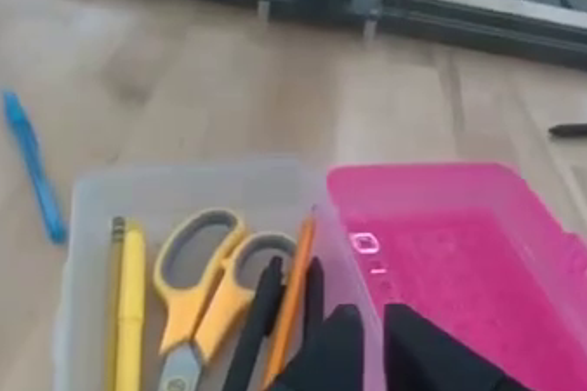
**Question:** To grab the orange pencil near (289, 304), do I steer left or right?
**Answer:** left

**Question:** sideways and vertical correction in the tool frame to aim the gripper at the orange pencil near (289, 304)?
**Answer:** 1.1 inches to the left, 2.8 inches down

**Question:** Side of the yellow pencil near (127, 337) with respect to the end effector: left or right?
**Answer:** left

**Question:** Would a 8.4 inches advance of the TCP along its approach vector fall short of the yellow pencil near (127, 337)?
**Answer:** nope

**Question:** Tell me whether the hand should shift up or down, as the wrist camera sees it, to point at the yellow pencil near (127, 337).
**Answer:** down

